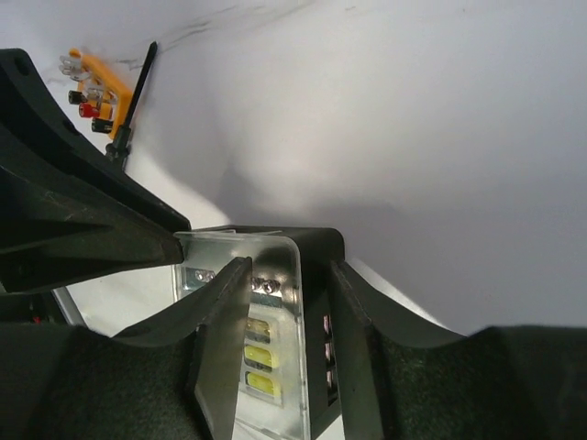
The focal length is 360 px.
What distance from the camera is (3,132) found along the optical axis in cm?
13.7

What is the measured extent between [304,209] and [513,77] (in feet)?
0.32

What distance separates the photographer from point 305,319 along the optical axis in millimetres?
138

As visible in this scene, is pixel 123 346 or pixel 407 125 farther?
pixel 407 125

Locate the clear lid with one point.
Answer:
[280, 266]

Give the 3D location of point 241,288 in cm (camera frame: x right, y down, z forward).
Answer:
(-1.8, 2.2, 12.2)

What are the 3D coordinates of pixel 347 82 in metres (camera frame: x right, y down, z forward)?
(0.022, -0.059, 0.152)

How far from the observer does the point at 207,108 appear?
21.3 centimetres

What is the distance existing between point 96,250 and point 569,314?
0.19 metres

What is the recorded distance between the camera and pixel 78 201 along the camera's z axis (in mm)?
151

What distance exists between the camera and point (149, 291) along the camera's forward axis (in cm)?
28.3

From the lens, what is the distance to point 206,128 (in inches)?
8.50

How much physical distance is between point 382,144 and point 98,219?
126mm

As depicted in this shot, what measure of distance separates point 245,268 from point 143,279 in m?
0.19

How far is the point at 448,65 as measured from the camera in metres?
0.13

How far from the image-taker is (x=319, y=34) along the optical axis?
0.518 ft

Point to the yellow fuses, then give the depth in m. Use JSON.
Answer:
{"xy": [261, 353], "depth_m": 0.152}

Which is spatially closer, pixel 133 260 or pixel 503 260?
pixel 503 260

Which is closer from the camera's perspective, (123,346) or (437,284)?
(123,346)
